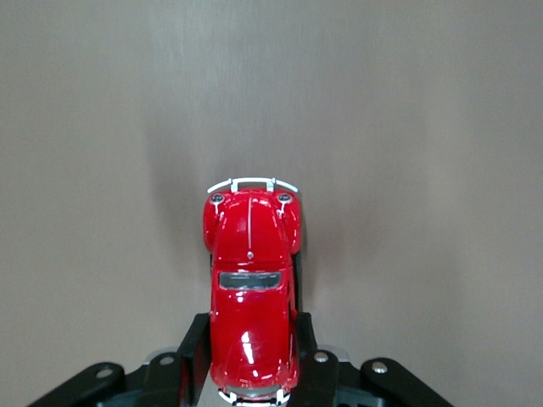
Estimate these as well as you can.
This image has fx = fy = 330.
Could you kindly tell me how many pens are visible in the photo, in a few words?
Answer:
There are none.
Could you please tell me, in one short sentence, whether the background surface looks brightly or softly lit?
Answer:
The background surface looks softly lit, with faint, blurry shadows or reflections.
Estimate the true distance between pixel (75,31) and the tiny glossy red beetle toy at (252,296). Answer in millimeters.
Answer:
Roughly 152 mm in a straight line.
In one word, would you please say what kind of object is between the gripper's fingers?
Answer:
Car
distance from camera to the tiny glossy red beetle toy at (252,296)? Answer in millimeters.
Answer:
I'd say 137 mm.
